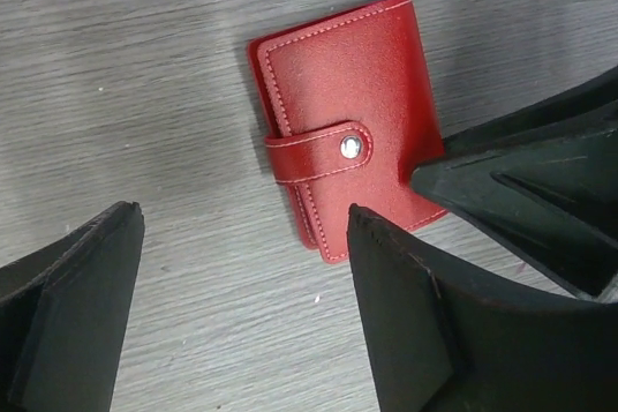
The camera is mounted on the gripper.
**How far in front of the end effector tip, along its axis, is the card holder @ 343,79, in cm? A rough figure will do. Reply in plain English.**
The forward offset of the card holder @ 343,79 from the gripper's fingertips along the tool axis is 7 cm.

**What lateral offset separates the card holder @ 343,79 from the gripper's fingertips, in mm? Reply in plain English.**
The lateral move that lines the hand up with the card holder @ 343,79 is 42 mm to the right.

